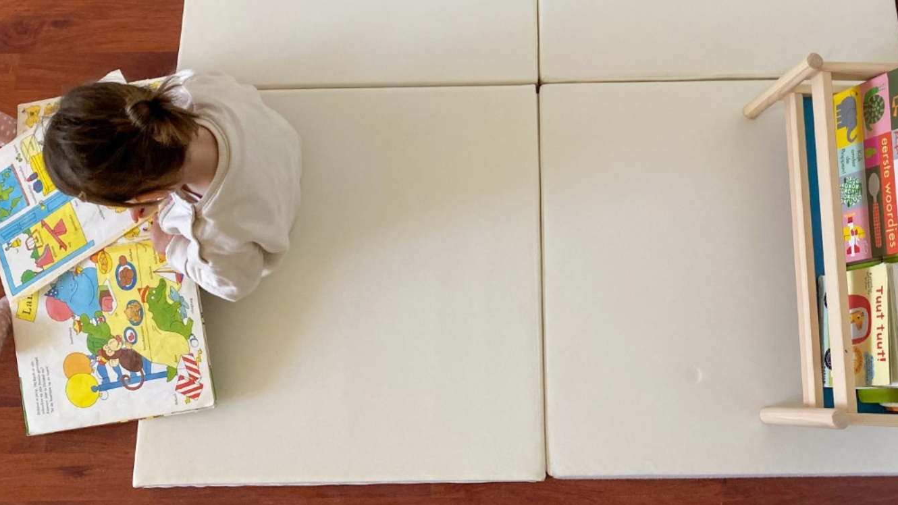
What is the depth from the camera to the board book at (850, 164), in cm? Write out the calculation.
Edge pixels: (846, 89), (858, 262)
True span parallel to the image plane: about 27.8 cm
Span in the image = sqrt((858 - 846)^2 + (262 - 89)^2) = 173 px
Focal length: about 760 px
Depth = focal length * true span / span in the image = 760 * 27.8 / 173 = 122.1 cm
